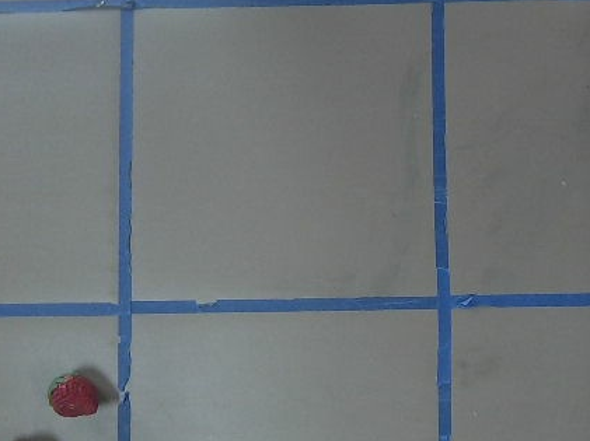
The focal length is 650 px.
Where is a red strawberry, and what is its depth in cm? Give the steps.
Pixel: (73, 395)
Endpoints: (73, 374), (73, 416)
Apparent size = 416 - 374 = 42 px
Real size: about 3.0 cm
Distance from the camera = focal length * real size / apparent size = 650 * 3.0 / 42 = 46.4 cm
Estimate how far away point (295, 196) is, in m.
0.500
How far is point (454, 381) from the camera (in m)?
0.495
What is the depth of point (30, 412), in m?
0.494
